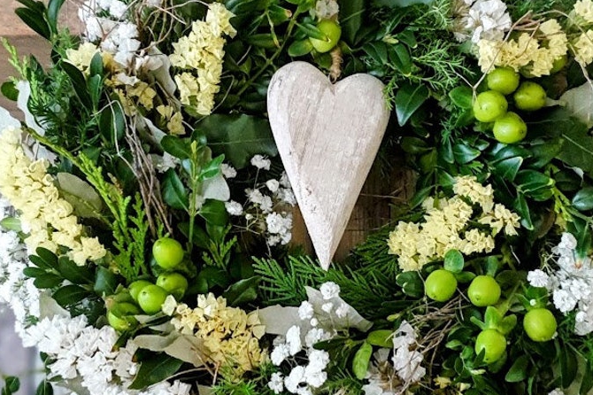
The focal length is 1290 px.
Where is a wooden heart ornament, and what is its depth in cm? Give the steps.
Location: (326, 143)
Edges: (322, 73), (328, 267)
Span in pixels = sqrt((328 - 322)^2 + (267 - 73)^2) = 194 px
True span: about 9.8 cm
Distance from the camera = focal length * true span / span in pixels = 1290 * 9.8 / 194 = 65.2 cm
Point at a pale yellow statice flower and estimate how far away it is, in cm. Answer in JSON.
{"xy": [39, 201], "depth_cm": 63.3}
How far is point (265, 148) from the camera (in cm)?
66.8
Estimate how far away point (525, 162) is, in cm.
64.1
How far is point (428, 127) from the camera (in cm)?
67.7
